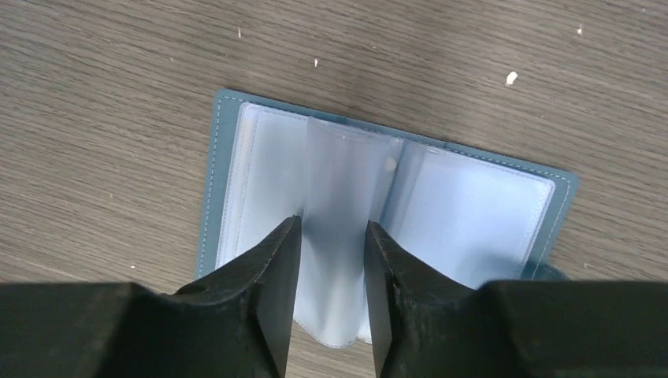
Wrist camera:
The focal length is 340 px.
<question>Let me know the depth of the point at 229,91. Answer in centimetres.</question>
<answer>15.0</answer>
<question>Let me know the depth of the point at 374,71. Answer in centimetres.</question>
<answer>14.3</answer>
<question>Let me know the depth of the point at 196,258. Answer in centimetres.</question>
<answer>17.3</answer>
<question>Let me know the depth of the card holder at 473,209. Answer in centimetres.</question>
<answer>14.5</answer>
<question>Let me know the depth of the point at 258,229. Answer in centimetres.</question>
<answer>16.2</answer>
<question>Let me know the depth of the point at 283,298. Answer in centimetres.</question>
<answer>10.1</answer>
